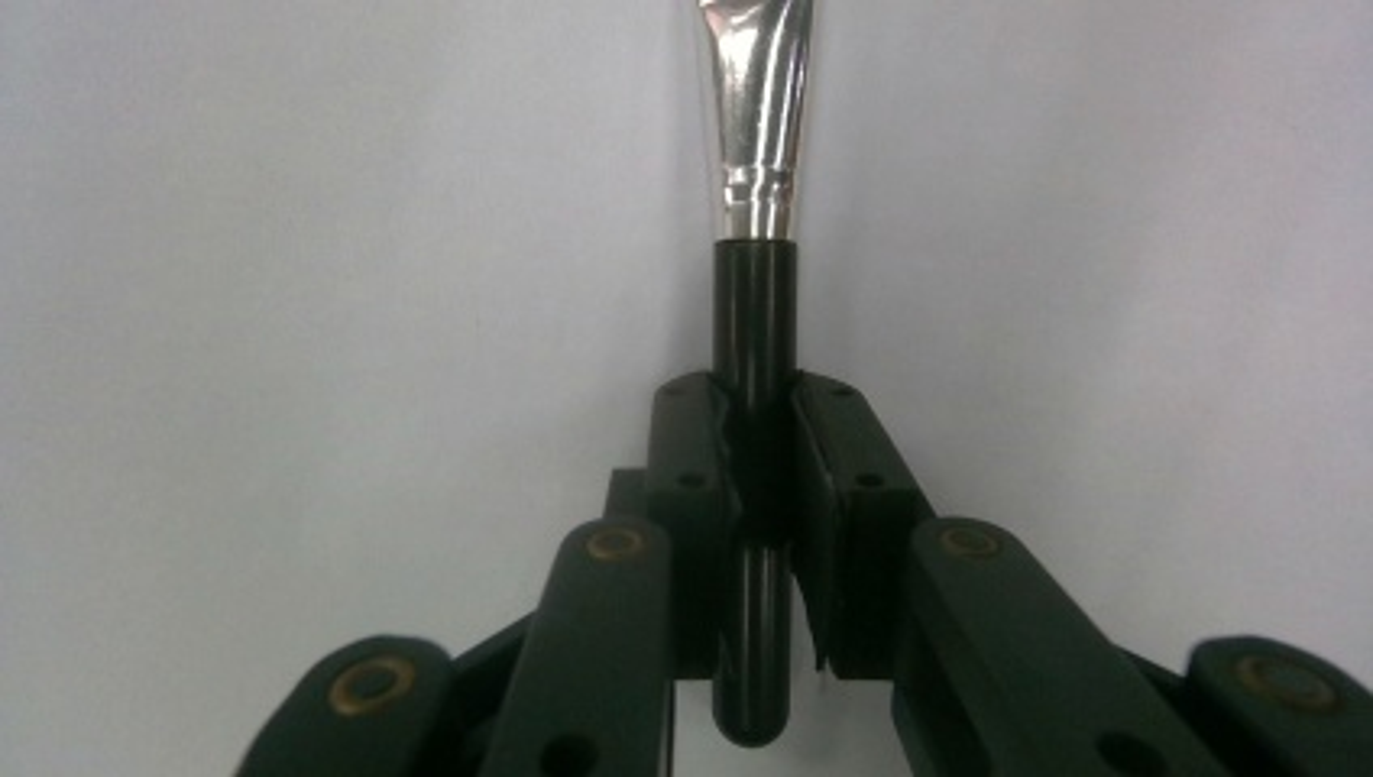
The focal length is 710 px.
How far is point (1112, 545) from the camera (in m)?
0.112
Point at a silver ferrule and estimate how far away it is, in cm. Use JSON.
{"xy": [756, 46], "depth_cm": 8.6}
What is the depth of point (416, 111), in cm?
10.1
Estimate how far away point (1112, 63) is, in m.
0.103
